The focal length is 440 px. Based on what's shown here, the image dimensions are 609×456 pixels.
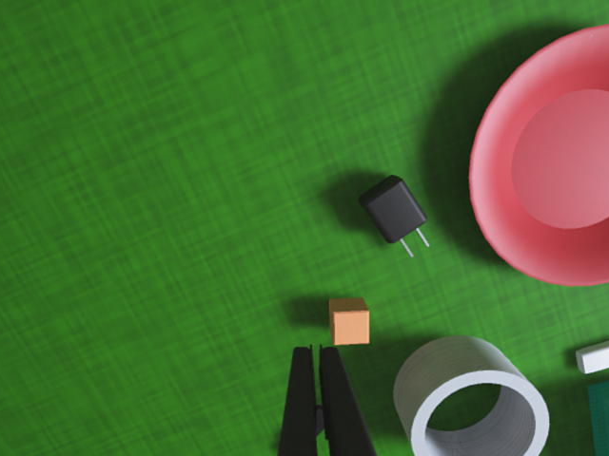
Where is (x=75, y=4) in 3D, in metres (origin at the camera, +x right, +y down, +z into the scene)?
(-0.141, -0.138, 0.269)

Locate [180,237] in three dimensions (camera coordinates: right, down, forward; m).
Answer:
(-0.087, 0.006, 0.308)

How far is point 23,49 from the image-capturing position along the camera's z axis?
0.27 meters

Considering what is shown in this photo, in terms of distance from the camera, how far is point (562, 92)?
0.965 feet

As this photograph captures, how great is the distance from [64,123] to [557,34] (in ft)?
1.06

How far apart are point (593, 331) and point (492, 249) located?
10.8 cm

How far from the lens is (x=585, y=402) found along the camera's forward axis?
36.0 cm

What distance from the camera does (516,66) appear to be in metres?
0.29

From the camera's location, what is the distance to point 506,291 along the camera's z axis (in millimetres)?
332

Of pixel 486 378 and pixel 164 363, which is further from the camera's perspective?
pixel 164 363

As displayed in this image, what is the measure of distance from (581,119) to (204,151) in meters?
0.25

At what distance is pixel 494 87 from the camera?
296mm

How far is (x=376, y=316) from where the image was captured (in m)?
0.33

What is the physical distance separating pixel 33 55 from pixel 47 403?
0.25 meters

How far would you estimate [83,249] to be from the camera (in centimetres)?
30.6
